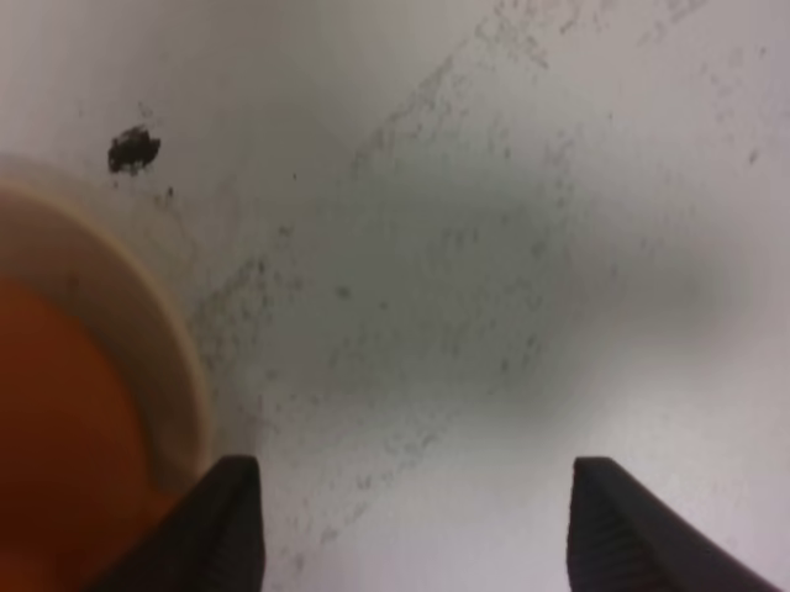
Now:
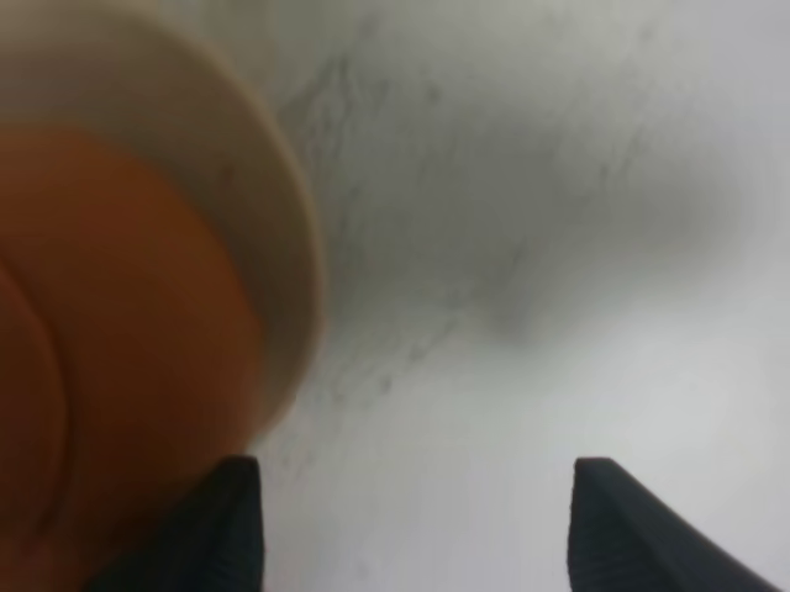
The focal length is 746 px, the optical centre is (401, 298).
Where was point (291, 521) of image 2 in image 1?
out of view
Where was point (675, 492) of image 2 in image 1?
out of view
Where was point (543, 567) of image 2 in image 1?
out of view
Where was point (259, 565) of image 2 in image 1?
on the gripper
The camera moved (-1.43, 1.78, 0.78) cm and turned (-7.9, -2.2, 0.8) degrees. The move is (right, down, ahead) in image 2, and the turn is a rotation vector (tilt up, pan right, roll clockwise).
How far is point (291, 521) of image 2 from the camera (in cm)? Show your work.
In image 1: out of view, so can't triangulate
Depth by eye ~ 18.4 cm
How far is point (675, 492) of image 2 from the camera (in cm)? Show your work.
In image 1: out of view, so can't triangulate
Depth by eye ~ 17.1 cm
